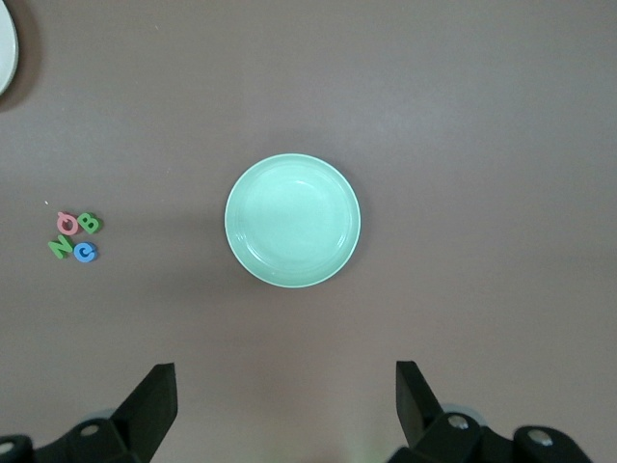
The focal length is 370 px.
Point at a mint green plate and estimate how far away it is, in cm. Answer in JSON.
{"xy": [292, 212], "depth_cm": 56.5}
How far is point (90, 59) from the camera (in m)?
0.531
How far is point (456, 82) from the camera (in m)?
0.526
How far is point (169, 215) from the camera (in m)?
0.572
